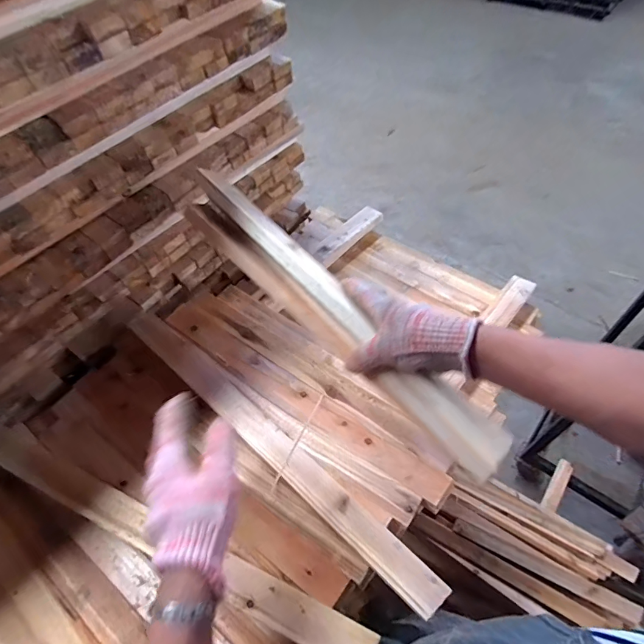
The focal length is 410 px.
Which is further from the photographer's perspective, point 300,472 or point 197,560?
point 300,472

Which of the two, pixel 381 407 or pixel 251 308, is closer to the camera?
pixel 381 407

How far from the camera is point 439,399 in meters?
0.413

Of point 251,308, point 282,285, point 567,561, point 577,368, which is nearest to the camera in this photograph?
point 577,368

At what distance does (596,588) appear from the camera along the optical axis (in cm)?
97.0

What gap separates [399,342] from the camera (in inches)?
15.67

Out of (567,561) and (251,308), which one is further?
(567,561)

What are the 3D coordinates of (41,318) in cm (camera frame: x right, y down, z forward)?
(-41.7, -0.1, 61.6)

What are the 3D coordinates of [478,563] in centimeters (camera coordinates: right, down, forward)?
(43.9, 67.9, 106.3)

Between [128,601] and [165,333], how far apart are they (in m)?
0.375

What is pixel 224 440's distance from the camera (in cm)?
35.3

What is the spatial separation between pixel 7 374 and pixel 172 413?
1.186ft

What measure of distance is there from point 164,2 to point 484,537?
131.5 cm

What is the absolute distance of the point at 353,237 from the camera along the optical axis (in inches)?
32.30

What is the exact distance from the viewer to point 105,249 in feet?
1.989

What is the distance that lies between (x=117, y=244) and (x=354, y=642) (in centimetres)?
59.3

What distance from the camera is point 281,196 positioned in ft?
2.839

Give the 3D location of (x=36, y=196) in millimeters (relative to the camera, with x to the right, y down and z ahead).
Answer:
(-353, -151, 531)

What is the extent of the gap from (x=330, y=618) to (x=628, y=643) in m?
0.275

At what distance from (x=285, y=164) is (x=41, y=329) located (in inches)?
19.91

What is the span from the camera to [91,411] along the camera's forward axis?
1.936 feet

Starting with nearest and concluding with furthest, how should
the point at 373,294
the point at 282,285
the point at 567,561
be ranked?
the point at 373,294
the point at 282,285
the point at 567,561

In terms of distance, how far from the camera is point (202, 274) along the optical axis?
0.777 metres
